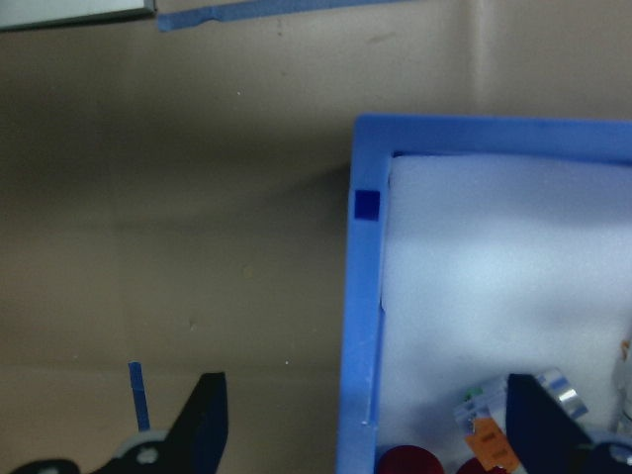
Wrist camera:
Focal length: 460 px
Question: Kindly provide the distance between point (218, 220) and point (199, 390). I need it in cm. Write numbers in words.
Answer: nineteen centimetres

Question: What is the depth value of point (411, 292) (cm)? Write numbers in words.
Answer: twenty-seven centimetres

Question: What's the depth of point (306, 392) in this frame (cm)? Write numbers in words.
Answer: thirty-three centimetres

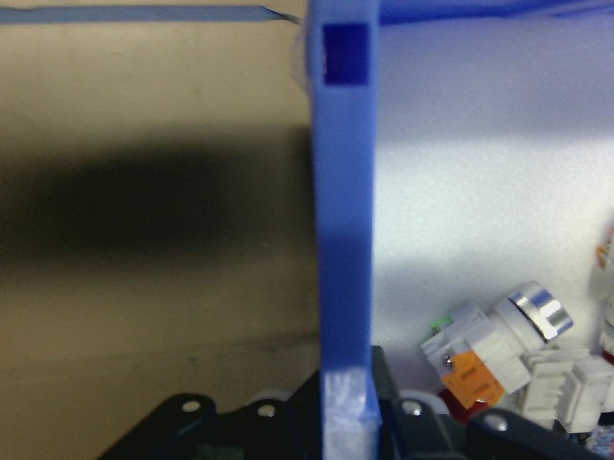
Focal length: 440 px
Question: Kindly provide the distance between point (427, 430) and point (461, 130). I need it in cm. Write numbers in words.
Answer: fifteen centimetres

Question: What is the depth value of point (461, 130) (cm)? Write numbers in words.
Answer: twenty-one centimetres

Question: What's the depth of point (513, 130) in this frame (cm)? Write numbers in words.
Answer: twenty-one centimetres

